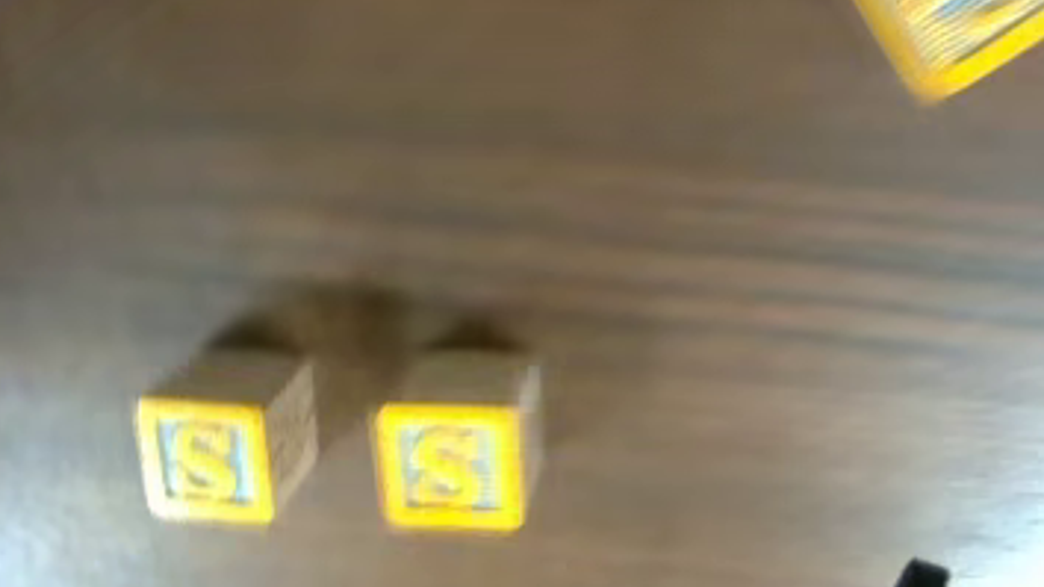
Operator: Width across the yellow-faced cube at pixel <228, 420>, please.
Robot: Roughly 42mm
Operator: Give me the depth of the yellow-faced cube at pixel <228, 420>.
Robot: Roughly 214mm
